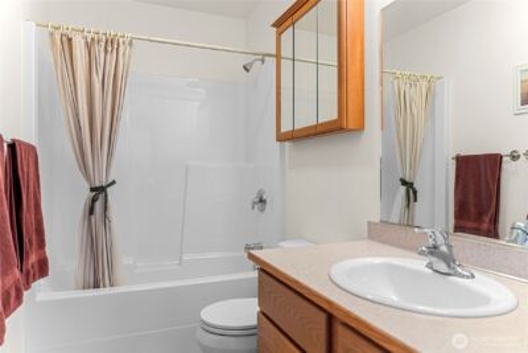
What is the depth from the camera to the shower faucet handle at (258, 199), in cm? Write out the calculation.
Edges: (260, 188), (260, 212)
Physical span across the view ≈ 18.0 cm
Apparent span = 212 - 188 = 24 px
Focal length ≈ 350 px
Distance from the camera = focal length · physical span / apparent span = 350 · 18.0 / 24 = 262.5 cm
